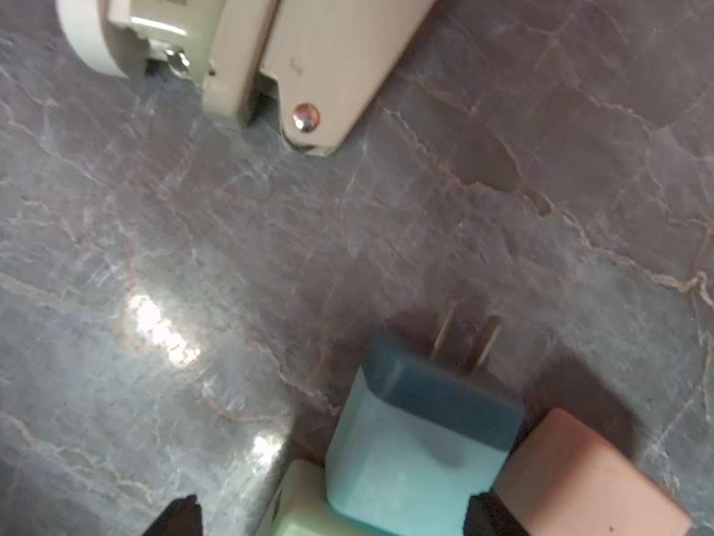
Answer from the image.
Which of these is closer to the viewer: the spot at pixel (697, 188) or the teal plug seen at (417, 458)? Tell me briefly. It looks like the teal plug seen at (417, 458) is nearer.
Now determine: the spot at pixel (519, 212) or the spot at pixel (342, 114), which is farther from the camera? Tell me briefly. It would be the spot at pixel (519, 212).
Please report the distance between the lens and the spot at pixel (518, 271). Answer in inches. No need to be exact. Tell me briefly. Its depth is about 5 inches.
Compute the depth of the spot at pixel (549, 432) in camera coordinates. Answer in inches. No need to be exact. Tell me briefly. Roughly 5 inches from the viewpoint.
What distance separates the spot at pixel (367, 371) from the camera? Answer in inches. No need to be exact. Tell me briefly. Roughly 5 inches from the viewpoint.
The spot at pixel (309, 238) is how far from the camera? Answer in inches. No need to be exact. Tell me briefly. Depth: 5 inches.
